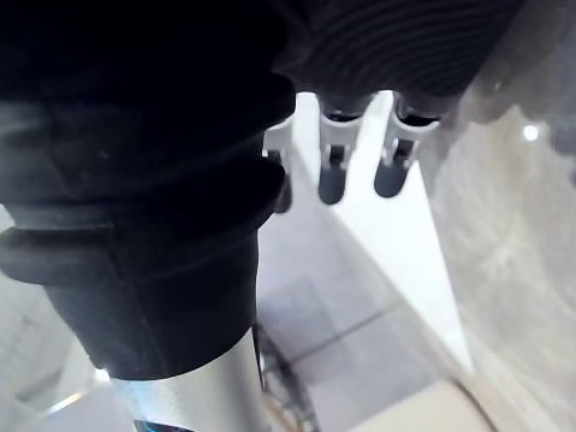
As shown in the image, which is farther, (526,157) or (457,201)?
(457,201)

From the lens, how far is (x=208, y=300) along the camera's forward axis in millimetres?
65

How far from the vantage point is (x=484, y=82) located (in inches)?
4.15

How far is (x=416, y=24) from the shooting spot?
75 mm

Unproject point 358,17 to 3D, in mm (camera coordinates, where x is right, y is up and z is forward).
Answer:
(14, 39, 72)

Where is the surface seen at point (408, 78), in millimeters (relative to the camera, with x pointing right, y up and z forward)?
(30, 35, 92)

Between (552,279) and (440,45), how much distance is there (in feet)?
0.313

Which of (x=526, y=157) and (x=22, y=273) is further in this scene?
(x=526, y=157)

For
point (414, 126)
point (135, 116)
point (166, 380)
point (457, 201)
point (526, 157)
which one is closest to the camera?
point (135, 116)

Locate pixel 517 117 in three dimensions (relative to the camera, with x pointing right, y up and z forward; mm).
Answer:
(65, 28, 101)

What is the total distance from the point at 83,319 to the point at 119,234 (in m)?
0.021

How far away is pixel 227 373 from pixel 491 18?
3.66 inches

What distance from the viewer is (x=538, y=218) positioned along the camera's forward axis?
0.379ft

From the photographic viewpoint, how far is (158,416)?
2.99 inches

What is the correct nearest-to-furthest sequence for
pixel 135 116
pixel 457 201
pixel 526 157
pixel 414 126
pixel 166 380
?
pixel 135 116 < pixel 166 380 < pixel 526 157 < pixel 414 126 < pixel 457 201

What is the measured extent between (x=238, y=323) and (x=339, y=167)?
4.04 inches

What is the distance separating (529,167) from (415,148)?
4.4 centimetres

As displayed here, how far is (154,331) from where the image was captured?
6.4 cm

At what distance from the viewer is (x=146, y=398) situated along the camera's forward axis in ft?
0.241

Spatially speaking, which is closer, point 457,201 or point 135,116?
point 135,116

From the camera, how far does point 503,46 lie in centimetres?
9.1

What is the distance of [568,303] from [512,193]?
4.5 cm

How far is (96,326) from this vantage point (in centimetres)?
6.3
